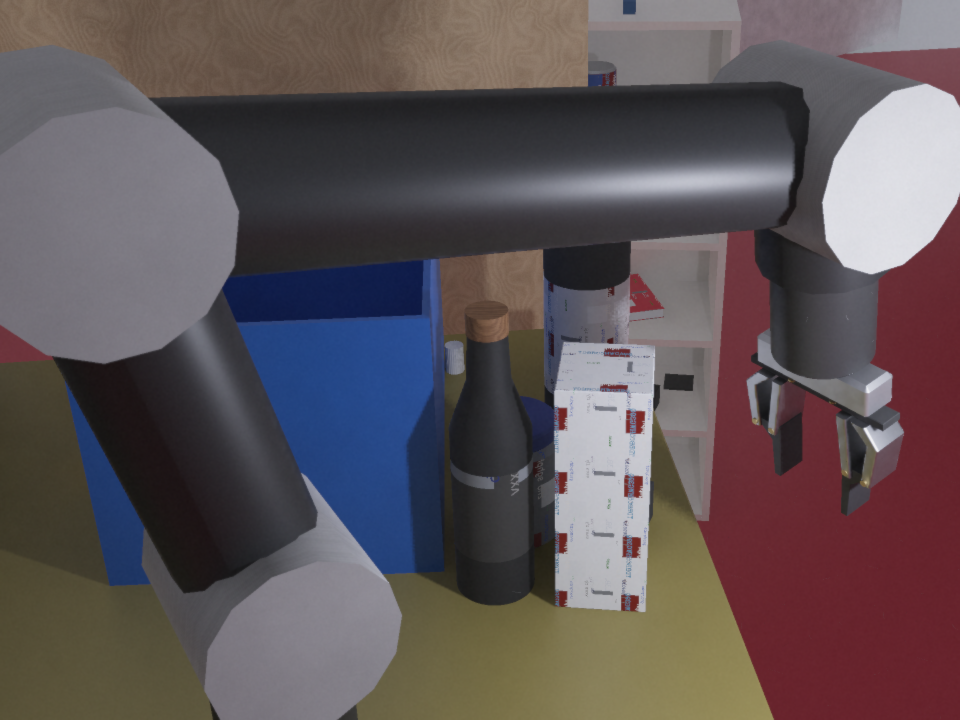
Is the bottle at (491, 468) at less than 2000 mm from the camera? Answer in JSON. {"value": true}
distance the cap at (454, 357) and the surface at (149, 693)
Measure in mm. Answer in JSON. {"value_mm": 488}
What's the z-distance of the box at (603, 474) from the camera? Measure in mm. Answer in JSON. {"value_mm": 866}
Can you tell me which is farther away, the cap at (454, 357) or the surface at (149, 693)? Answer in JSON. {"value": "cap at (454, 357)"}
